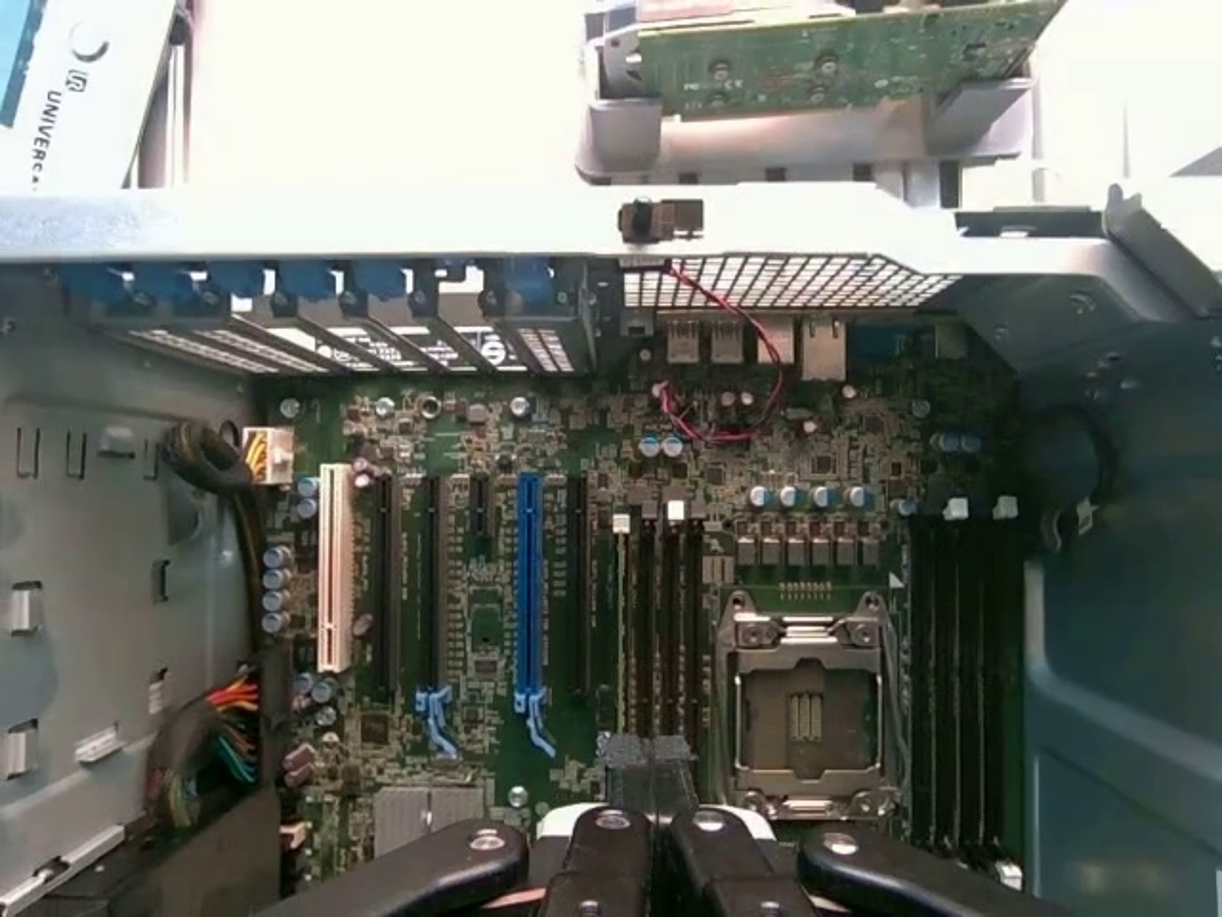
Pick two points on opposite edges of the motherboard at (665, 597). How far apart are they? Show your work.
True size: about 28.7 cm
Opposite edges: (263, 621), (944, 581)
Size in the image = sqrt((944 - 263)^2 + (621 - 581)^2) = 682 px
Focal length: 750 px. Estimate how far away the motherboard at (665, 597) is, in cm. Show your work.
Depth = focal length * true size / size in the image = 750 * 28.7 / 682 = 31.6 cm
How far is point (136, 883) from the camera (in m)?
0.216
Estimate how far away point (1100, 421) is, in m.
0.264
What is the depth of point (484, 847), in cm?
8.5
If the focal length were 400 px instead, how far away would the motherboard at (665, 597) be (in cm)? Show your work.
Depth = focal length * true size / size in the image = 400 * 28.7 / 682 = 16.8 cm
